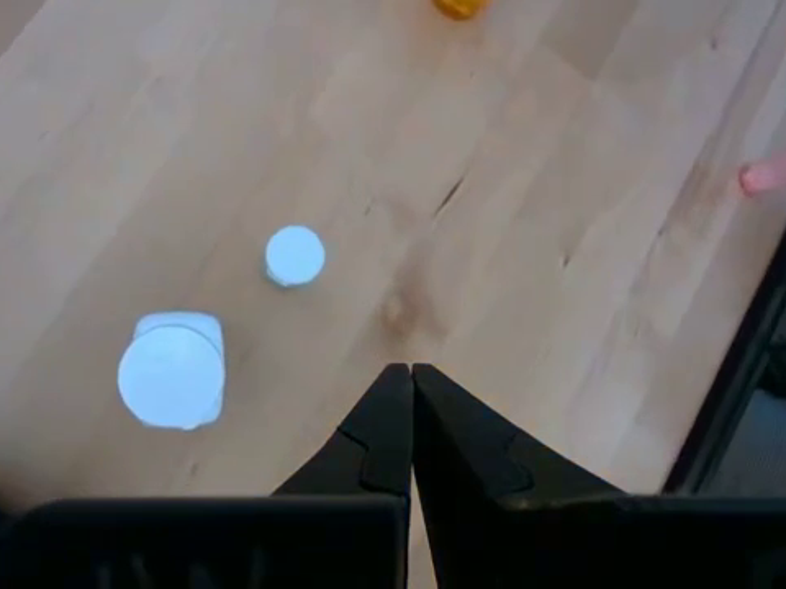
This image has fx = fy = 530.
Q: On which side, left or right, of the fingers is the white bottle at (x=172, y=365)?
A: left
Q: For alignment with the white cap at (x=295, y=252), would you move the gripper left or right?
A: left
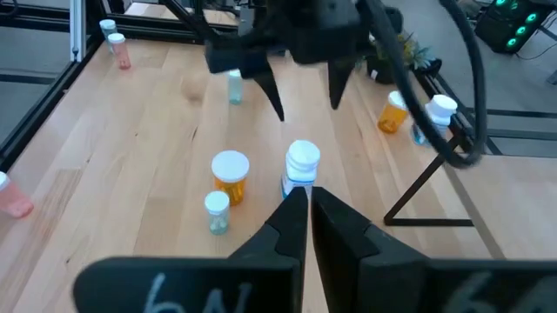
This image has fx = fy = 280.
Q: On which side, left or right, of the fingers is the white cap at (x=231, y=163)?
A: left
